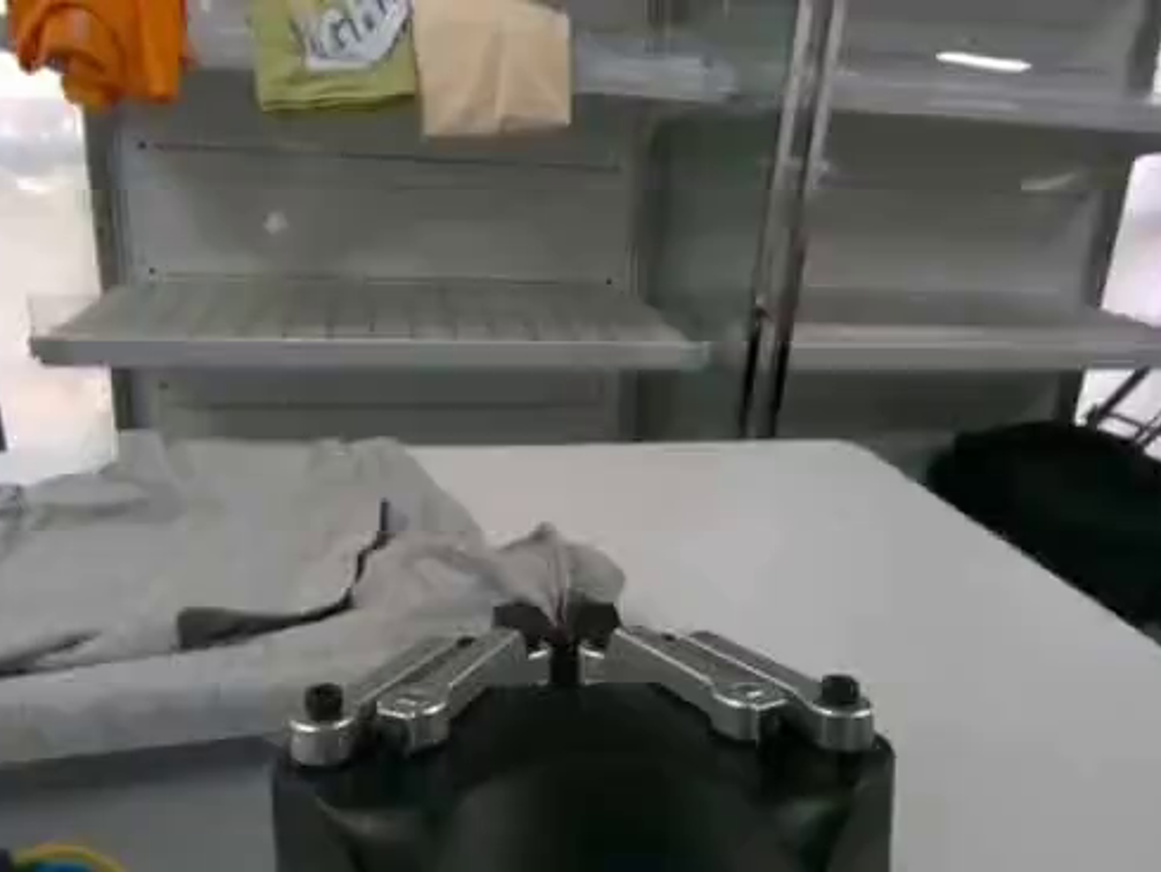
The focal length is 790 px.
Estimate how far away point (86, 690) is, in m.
0.27
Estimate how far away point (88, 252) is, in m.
1.33
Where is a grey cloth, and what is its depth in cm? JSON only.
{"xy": [36, 579], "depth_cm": 36.5}
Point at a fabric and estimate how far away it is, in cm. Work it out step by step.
Position in the image: (330, 43)
Opposite edges: (256, 56), (409, 49)
Size in the image = sqrt((409 - 256)^2 + (56 - 49)^2) = 153 px
Actual size: about 18.0 cm
Depth = focal length * actual size / size in the image = 790 * 18.0 / 153 = 92.9 cm
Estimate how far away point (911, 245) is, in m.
1.54
